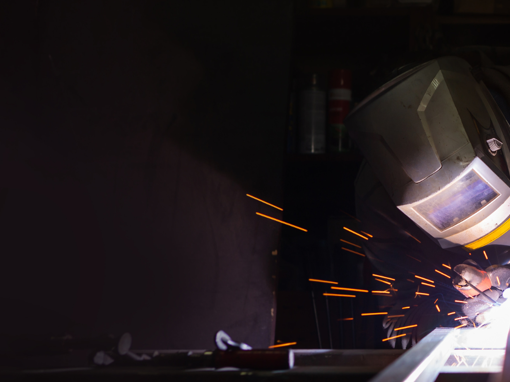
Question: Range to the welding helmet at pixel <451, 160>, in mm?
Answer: roughly 880 mm

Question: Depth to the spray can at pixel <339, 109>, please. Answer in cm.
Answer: roughly 144.4 cm

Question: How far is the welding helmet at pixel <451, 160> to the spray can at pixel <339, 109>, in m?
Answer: roughly 0.617 m

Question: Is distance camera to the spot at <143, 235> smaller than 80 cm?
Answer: no

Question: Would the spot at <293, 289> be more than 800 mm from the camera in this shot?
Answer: yes

